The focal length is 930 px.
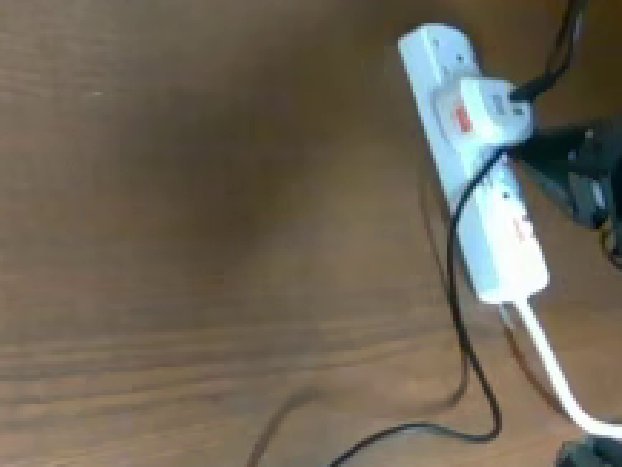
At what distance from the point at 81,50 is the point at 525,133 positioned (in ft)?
1.104

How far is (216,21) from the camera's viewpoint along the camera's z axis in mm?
594

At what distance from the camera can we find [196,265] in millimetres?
521

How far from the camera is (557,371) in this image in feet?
2.268

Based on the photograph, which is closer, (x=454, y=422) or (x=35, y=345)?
(x=35, y=345)

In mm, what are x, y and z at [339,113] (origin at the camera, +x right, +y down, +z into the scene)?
(18, -83, 649)

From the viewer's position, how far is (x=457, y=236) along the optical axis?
0.693m

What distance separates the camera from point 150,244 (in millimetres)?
503

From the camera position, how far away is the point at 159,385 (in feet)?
1.576

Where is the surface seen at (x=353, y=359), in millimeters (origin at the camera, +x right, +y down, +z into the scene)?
(23, 75, 584)

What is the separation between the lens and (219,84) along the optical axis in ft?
1.895

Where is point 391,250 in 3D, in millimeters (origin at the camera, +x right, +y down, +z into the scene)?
(50, 10, 639)

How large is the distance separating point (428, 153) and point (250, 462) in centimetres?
29.0

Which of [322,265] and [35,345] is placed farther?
[322,265]

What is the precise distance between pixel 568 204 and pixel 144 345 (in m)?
0.339

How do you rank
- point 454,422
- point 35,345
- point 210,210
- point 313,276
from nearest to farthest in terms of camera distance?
point 35,345 < point 210,210 < point 313,276 < point 454,422

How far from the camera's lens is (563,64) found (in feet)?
2.836

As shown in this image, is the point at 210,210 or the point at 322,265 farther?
the point at 322,265

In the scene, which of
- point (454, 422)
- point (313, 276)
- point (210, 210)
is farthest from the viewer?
point (454, 422)

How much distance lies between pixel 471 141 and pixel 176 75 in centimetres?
22.7

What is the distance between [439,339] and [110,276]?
0.830 feet

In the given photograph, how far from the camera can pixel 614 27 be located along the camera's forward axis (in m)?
0.989

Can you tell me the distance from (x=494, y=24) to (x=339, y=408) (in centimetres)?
41.2
